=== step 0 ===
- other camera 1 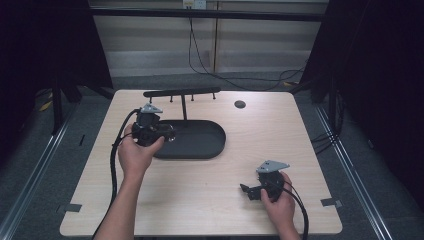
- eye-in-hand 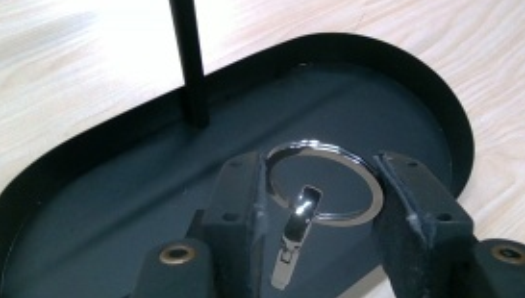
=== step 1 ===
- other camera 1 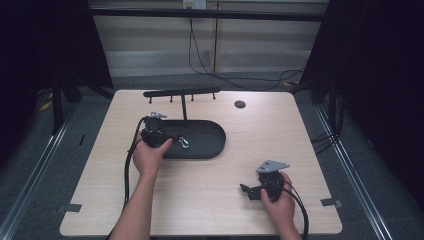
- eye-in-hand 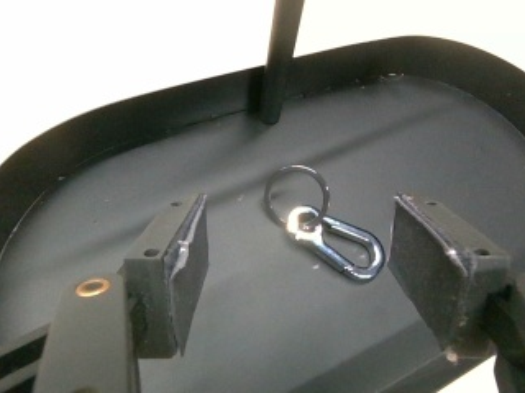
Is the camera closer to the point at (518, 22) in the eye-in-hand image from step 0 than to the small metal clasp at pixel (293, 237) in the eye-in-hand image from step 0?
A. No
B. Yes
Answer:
A
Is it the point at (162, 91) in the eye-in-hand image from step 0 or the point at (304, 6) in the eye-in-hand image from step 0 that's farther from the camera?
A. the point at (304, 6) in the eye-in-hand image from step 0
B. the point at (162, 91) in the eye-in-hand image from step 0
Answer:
A
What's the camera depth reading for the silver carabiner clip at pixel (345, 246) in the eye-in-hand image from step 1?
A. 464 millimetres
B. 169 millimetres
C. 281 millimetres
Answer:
B
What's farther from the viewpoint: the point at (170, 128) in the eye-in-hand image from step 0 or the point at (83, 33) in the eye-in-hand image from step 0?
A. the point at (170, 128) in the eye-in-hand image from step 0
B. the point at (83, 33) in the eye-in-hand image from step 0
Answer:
B
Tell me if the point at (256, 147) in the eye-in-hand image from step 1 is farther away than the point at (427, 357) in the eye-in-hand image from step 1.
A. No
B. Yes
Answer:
B
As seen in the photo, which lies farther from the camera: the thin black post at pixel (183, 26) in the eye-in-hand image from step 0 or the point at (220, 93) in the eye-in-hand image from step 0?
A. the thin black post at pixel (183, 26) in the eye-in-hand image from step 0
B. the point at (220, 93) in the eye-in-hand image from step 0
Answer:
B
